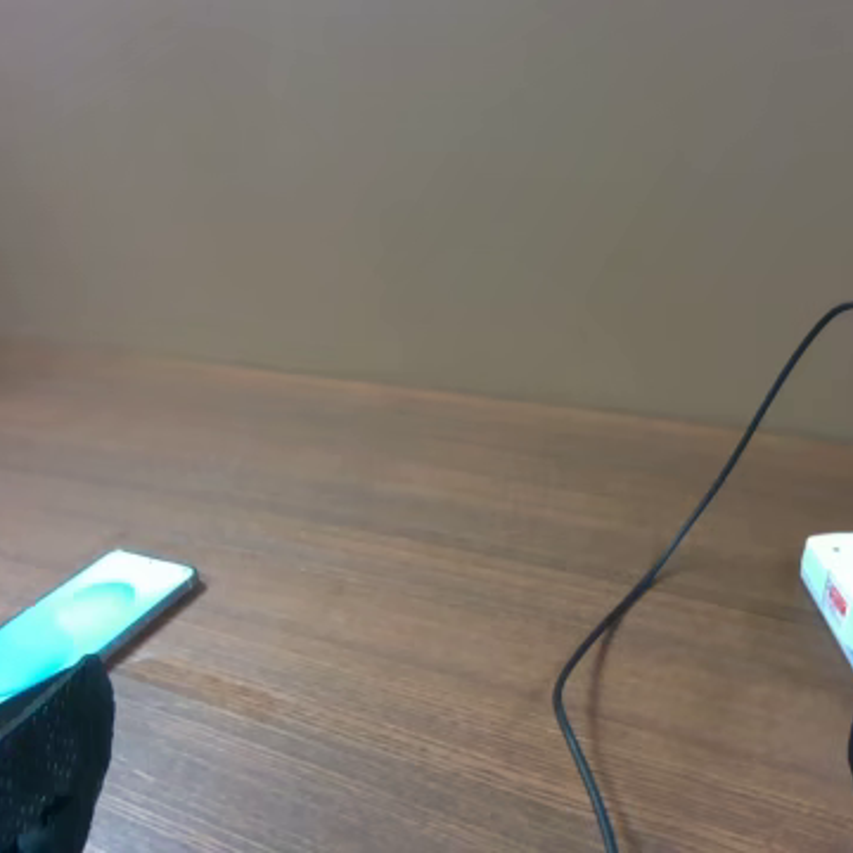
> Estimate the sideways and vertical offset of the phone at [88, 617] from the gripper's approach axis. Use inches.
left 8.2, down 7.4
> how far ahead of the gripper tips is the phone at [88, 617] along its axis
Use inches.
9.9
